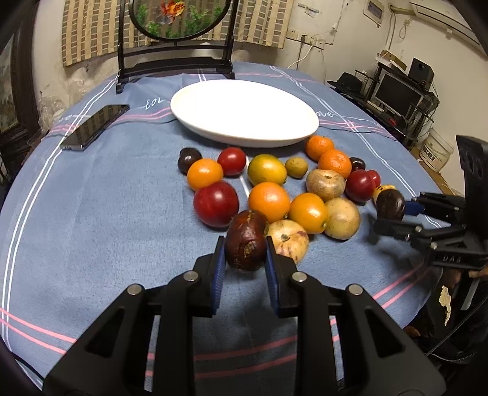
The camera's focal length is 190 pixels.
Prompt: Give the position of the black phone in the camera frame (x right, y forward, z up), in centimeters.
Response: (-25.9, 23.6, 11.4)

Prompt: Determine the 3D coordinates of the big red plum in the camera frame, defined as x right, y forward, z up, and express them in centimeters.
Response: (-2.2, 14.5, -0.9)

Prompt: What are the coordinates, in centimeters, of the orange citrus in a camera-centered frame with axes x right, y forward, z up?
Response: (2.1, 15.6, -0.7)

